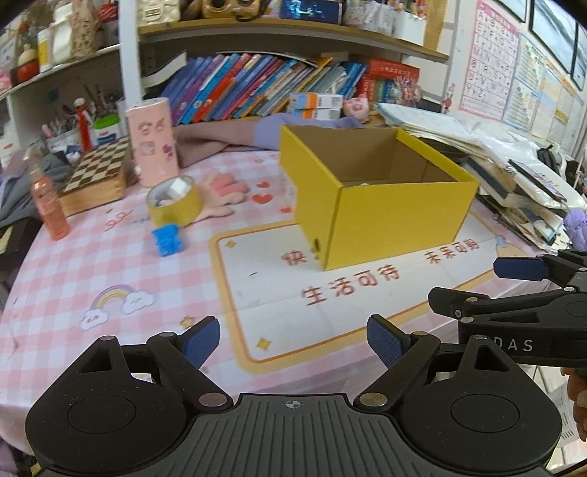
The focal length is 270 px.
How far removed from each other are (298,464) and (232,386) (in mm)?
207

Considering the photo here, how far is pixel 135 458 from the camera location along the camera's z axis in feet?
0.119

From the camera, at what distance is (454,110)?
1.102m

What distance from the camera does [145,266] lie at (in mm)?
319

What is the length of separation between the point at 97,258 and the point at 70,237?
10.5 cm

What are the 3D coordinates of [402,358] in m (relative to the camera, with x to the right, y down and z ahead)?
(0.034, 0.033, 0.078)

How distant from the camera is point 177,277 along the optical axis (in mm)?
312

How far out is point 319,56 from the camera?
2.227ft

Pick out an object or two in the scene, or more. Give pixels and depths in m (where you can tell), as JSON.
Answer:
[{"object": "worktop", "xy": [109, 264], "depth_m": 0.316}, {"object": "pink glove", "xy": [219, 196], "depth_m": 0.429}, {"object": "small blue block", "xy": [167, 240], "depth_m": 0.329}, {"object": "bottle", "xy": [49, 206]}, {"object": "yellow box", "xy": [396, 217], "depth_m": 0.307}, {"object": "pink canister", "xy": [152, 141], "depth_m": 0.409}]

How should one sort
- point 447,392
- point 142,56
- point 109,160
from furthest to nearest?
point 142,56 → point 109,160 → point 447,392

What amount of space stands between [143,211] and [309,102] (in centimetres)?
50.3

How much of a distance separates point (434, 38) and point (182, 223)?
3.065 ft

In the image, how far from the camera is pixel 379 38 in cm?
55.0

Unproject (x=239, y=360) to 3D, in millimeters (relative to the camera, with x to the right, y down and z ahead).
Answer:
(-53, 101, 243)

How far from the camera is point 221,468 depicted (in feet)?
0.127

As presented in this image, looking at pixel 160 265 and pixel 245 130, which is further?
pixel 245 130

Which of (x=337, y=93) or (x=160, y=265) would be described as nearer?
(x=160, y=265)

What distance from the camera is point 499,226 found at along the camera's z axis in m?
0.460
